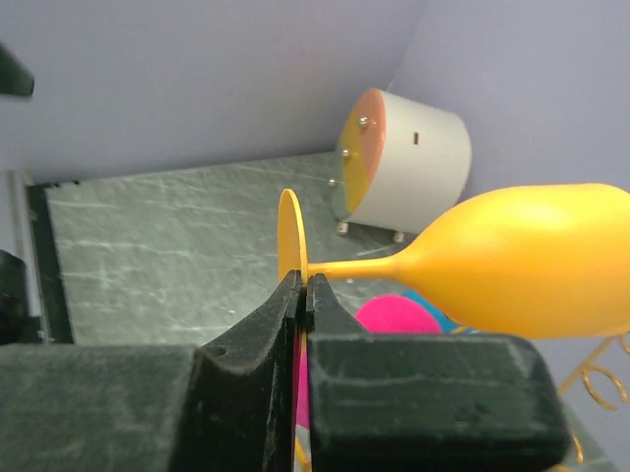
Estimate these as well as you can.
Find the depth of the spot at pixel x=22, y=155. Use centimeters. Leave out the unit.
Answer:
61
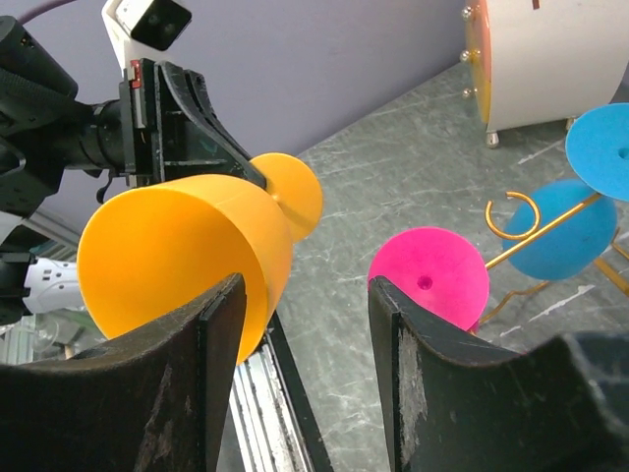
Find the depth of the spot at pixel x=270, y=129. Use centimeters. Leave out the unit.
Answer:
79
